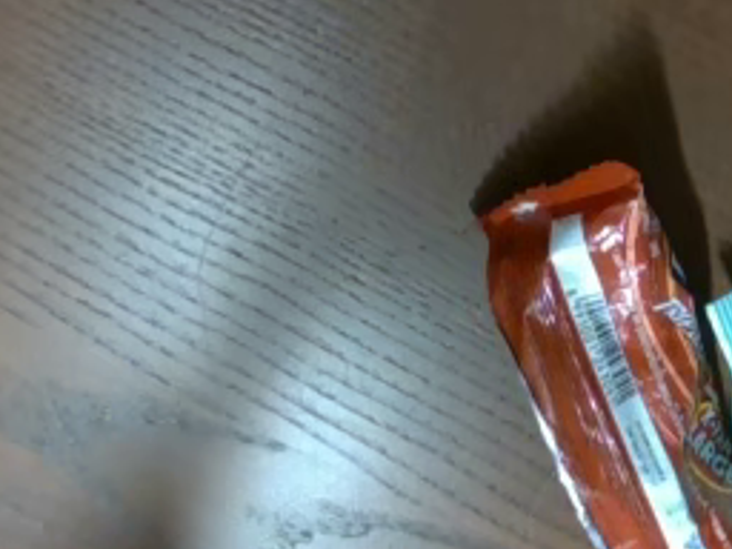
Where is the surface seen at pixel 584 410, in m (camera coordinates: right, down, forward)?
(0.057, 0.036, 0.246)

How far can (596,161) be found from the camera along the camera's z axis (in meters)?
0.250

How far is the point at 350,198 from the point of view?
26.2cm

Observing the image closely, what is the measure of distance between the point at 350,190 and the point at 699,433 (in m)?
0.118

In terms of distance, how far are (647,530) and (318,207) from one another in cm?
12.8

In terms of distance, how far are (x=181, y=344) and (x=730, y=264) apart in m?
0.161

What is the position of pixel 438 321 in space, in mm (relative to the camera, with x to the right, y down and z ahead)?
(21, 14, 275)

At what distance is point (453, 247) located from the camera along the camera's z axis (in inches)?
10.42

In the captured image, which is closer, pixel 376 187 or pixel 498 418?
pixel 376 187

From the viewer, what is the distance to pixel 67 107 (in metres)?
0.258

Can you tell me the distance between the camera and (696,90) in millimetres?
240

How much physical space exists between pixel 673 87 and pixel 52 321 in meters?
0.193

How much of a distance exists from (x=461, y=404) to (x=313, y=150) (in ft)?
0.298

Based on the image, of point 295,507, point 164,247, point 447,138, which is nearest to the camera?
point 447,138

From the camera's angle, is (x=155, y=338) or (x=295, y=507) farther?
(x=295, y=507)

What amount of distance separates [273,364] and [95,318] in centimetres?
5.7

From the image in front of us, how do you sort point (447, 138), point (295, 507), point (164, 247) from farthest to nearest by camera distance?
point (295, 507), point (164, 247), point (447, 138)

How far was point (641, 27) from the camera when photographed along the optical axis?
0.235 metres

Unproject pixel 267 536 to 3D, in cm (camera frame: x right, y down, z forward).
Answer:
(-3.5, 9.1, 31.7)

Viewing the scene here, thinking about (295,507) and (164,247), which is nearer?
(164,247)

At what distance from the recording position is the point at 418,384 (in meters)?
0.284

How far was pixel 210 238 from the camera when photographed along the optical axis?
0.889 feet

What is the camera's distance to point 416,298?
0.272 metres
